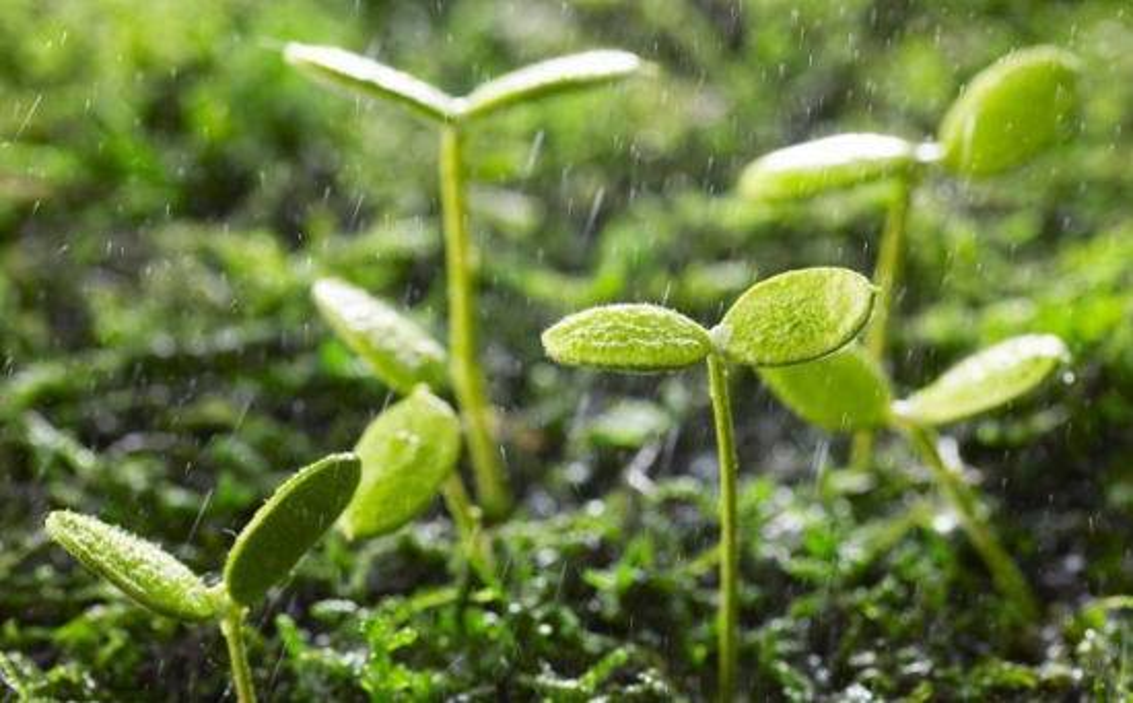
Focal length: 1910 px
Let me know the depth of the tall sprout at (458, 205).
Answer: Depth: 0.26m.
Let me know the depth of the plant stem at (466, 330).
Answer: Depth: 0.26m.
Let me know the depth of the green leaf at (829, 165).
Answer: Depth: 0.25m.
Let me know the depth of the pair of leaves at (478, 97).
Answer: Depth: 0.25m.
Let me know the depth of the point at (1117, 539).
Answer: Depth: 0.27m.
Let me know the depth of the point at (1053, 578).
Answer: Depth: 0.27m.
